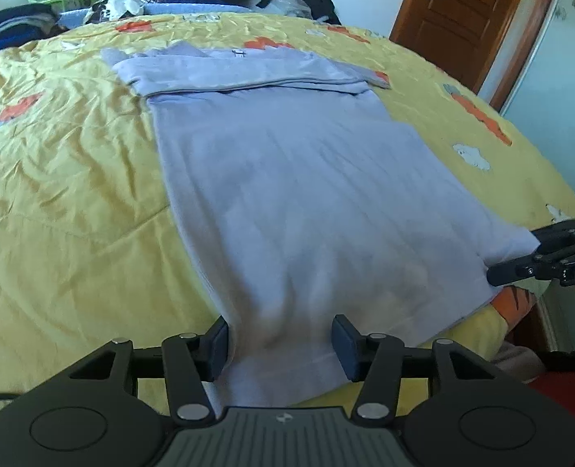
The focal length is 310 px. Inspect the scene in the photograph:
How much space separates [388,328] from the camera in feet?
0.553

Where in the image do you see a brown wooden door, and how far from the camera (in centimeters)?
(463, 21), 162.8 centimeters

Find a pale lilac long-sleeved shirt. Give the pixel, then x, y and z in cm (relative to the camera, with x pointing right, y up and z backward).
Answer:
(303, 172), at (1.3, 4.9, -24.4)

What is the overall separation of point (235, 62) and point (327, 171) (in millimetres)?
260

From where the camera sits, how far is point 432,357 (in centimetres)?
8.2

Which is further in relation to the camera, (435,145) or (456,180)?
(435,145)

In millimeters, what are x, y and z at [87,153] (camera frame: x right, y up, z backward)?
(-168, 70, -213)

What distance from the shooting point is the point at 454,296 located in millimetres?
197

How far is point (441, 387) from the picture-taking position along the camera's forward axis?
0.065 m

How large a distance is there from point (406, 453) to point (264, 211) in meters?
0.177

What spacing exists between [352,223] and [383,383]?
0.520ft

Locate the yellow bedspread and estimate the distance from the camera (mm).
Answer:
[62, 189], 182 mm

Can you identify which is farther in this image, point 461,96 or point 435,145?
point 461,96

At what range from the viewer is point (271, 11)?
143.7 centimetres

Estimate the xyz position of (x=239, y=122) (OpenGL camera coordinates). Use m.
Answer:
(-0.046, 0.106, -0.276)

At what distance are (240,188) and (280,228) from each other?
0.149 feet

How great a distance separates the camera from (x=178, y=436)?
1.92 inches

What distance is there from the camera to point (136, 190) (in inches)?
7.81

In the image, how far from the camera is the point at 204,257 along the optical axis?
0.172m
